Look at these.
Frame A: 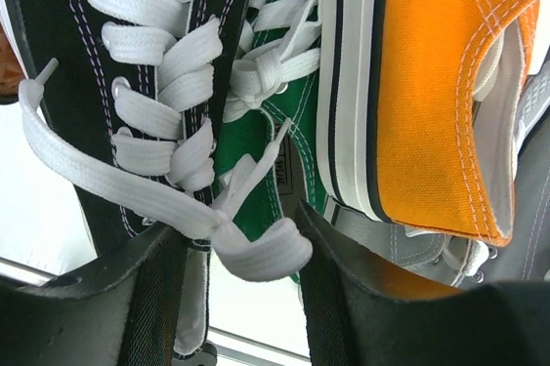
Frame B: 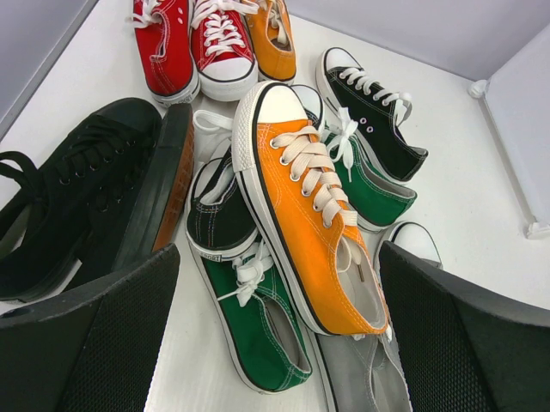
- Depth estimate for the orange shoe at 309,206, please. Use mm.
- 292 mm
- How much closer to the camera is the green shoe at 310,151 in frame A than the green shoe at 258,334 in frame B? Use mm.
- 134 mm
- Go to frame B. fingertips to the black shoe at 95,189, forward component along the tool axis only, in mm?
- 138 mm
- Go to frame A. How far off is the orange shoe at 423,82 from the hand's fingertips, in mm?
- 82 mm
